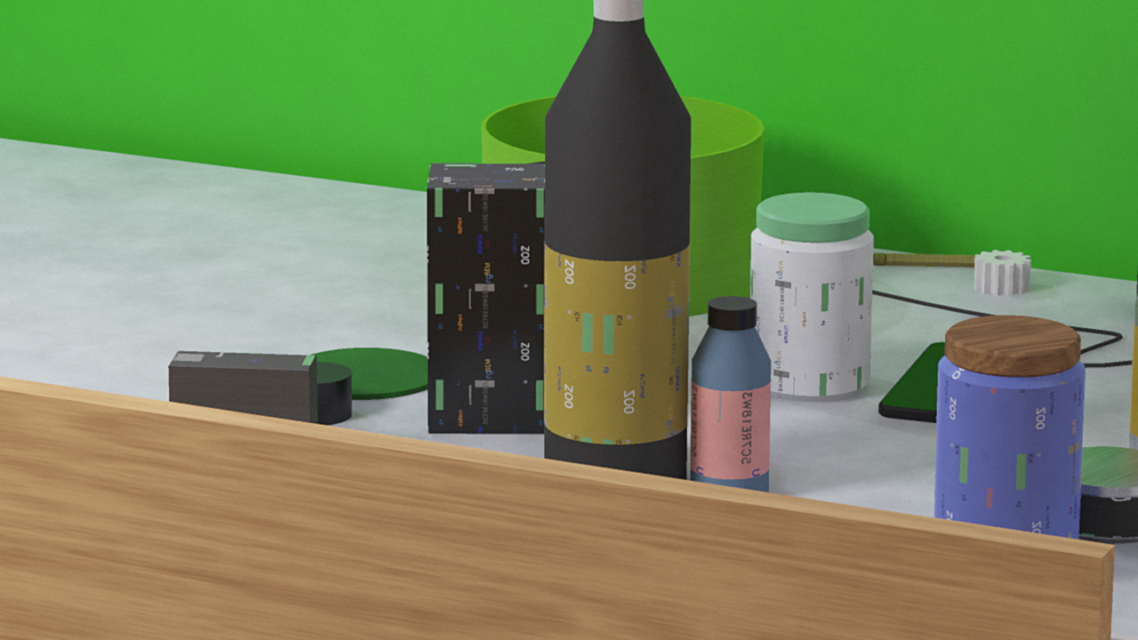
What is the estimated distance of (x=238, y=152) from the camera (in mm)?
3419

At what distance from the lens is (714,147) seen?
3129mm

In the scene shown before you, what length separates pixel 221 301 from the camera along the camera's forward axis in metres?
3.037

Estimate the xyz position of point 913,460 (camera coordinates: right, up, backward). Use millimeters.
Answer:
(216, -88, -2709)

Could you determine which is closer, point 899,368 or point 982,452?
point 982,452

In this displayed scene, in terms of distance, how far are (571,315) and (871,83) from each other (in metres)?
0.640

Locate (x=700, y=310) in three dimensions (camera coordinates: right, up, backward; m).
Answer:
(0.091, 0.007, -3.010)

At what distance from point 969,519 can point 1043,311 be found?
557 millimetres

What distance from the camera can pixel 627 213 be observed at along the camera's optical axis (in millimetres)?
2570

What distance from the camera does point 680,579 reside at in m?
2.150

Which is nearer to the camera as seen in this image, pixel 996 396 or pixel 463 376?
pixel 996 396

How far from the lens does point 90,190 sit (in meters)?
3.321

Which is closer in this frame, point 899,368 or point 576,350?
point 576,350

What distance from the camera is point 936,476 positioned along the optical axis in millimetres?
2511

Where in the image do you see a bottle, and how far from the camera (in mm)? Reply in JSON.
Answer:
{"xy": [617, 255], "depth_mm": 2577}

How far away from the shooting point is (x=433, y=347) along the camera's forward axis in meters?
2.739

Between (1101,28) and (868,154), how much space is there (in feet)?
0.684

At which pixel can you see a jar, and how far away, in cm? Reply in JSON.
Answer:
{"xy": [813, 293], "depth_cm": 279.6}

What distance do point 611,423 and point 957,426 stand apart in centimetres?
23.6
